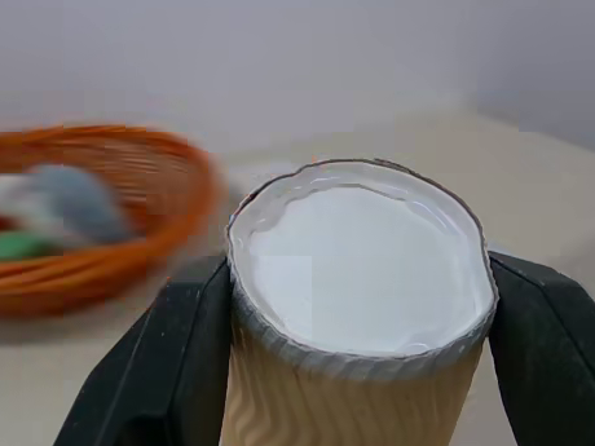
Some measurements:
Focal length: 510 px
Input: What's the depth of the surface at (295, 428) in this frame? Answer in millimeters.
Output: It's 92 mm away.
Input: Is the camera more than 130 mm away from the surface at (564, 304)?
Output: no
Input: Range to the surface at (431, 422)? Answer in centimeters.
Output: Depth: 9.3 cm.
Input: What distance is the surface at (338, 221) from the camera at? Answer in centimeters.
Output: Roughly 10.7 cm.
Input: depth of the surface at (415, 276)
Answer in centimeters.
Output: Looks like 9.5 cm.
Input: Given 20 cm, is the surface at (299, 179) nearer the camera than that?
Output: yes
